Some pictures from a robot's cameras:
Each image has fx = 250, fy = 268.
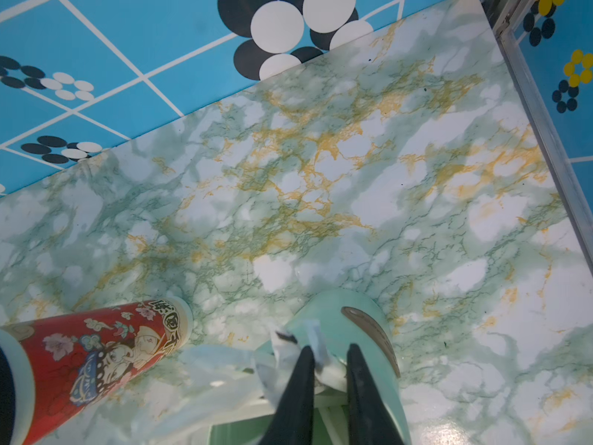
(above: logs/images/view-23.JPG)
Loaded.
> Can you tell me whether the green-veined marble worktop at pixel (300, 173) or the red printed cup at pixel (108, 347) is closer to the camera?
the red printed cup
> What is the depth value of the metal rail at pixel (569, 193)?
234 mm
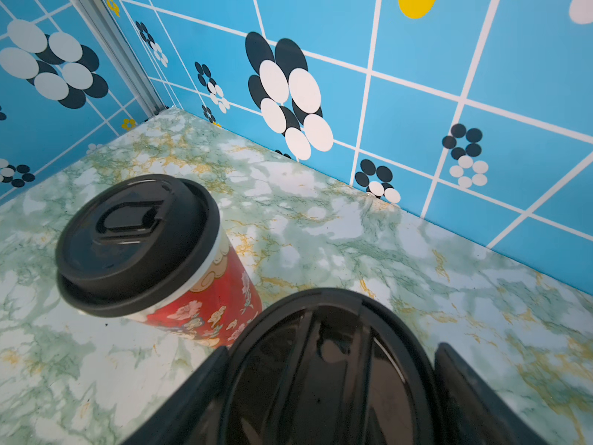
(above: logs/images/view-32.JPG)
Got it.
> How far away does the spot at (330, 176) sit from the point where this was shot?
406 mm
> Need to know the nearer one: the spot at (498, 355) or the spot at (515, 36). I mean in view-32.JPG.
the spot at (515, 36)
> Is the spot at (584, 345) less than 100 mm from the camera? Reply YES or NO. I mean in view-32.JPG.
NO
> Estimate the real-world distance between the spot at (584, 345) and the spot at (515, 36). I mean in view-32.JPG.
276 mm
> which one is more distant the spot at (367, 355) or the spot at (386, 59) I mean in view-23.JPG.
the spot at (386, 59)
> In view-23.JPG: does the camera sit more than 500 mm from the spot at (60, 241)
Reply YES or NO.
NO
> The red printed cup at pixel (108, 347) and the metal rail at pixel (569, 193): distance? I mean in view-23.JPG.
457 mm
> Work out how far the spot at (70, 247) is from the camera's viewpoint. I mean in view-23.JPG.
375 mm
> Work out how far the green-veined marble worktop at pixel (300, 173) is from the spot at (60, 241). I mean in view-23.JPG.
348 mm
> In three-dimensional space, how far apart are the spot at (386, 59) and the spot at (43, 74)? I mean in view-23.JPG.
354 mm
